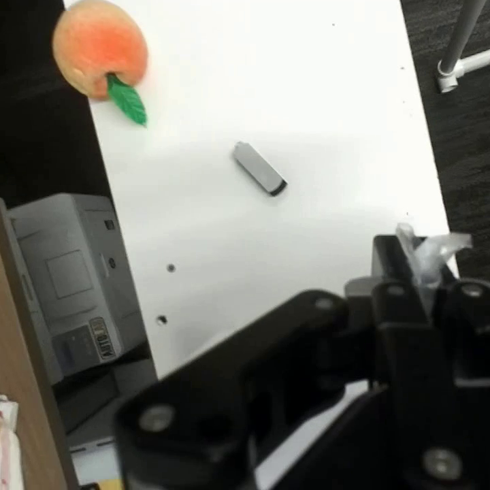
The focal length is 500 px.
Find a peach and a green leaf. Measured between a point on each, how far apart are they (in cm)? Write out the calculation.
Peach: pixel (100, 46), depth ≈ 39.3 cm
Green leaf: pixel (124, 96), depth ≈ 42.9 cm
Gap across the image ≈ 2.9 cm
Depth gap = 42.9 − 39.3 = 3.6 cm
Straight-line distance = √(gap across the image² + depth gap²) = √(2.9² + 3.6²) = 4.6 cm
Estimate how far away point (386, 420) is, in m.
0.082
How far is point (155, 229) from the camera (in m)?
0.468
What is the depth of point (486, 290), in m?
0.128
